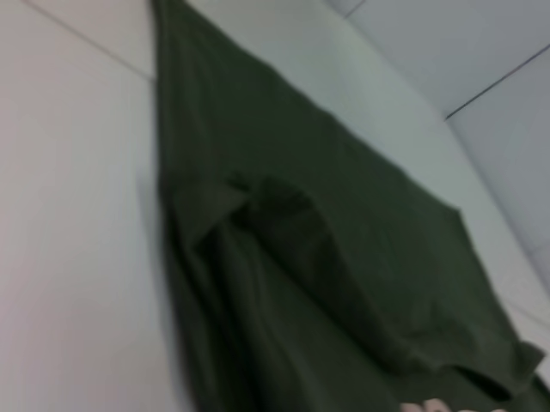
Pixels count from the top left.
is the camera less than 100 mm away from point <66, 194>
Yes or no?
no
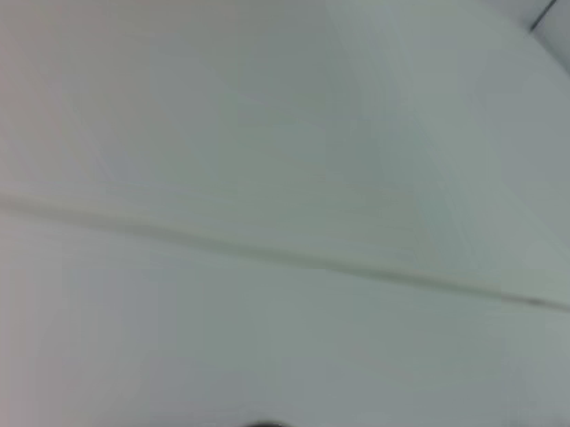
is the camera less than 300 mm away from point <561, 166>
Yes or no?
no
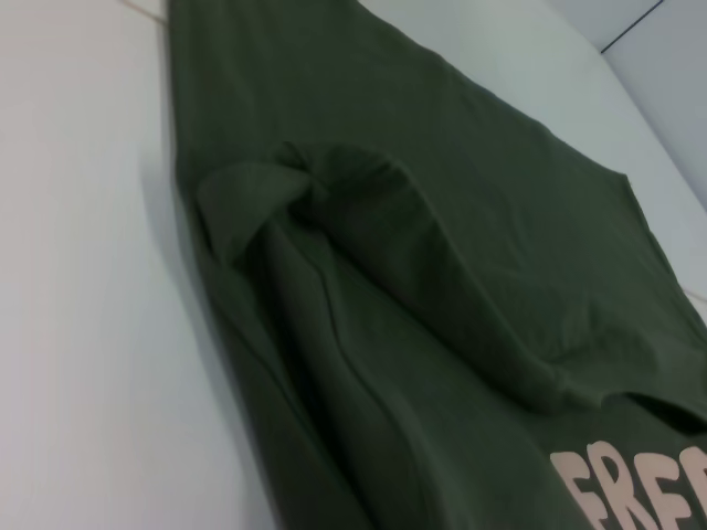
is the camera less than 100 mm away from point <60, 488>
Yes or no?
no
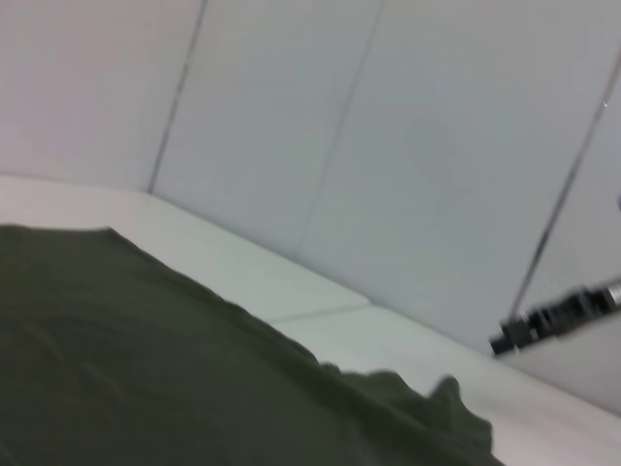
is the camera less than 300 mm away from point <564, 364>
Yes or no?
no
